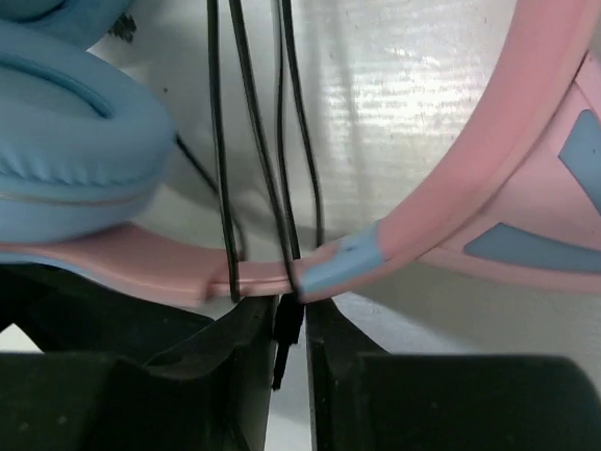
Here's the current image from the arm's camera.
**Question:** depth of the point at (264,307)
A. 5 cm
B. 11 cm
C. 2 cm
**Answer:** B

**Question:** I'd like to know the distance between the point at (86,75) and the point at (329,14).
A. 7 cm
B. 31 cm
C. 15 cm
D. 3 cm
**Answer:** A

**Question:** Checking: how far is the point at (329,14) from my camera right now?
A. 13 cm
B. 24 cm
**Answer:** A

**Question:** Estimate the true distance between the point at (139,74) and the point at (551,304).
A. 33 cm
B. 112 cm
C. 60 cm
D. 18 cm
**Answer:** D

**Question:** how far away is the point at (23,210) from the camera in this shot
A. 4 cm
B. 9 cm
C. 6 cm
**Answer:** B

**Question:** How far is the point at (23,210) away from the point at (238,172)?
A. 28 cm
B. 4 cm
C. 15 cm
D. 8 cm
**Answer:** D

**Question:** Farther one, the point at (139,74) or the point at (551,304)?
A. the point at (139,74)
B. the point at (551,304)
**Answer:** A

